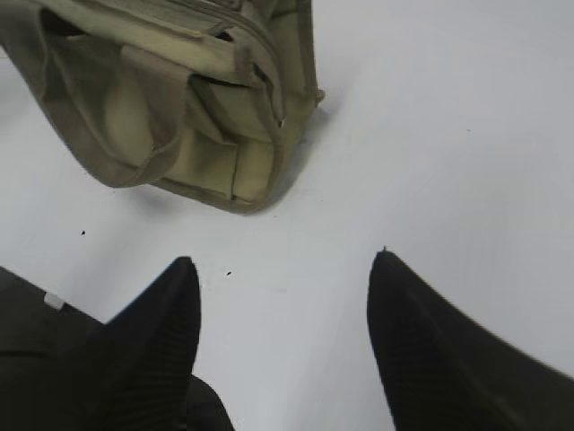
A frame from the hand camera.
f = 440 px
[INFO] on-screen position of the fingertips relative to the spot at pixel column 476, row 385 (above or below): above
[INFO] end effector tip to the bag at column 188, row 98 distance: 0.223 m
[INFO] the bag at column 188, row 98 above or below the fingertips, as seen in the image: above
